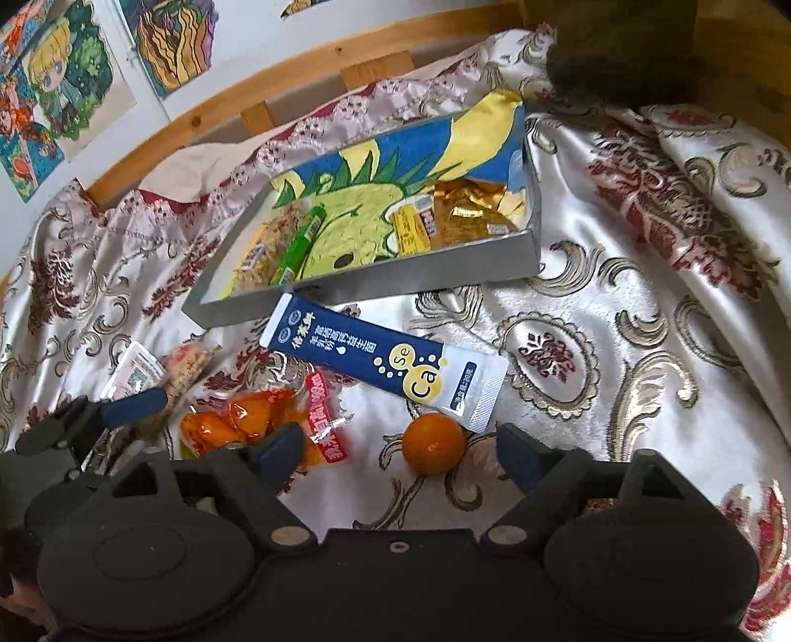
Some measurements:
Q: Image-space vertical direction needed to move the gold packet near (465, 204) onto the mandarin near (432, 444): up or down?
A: down
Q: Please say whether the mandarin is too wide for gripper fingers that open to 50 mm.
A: no
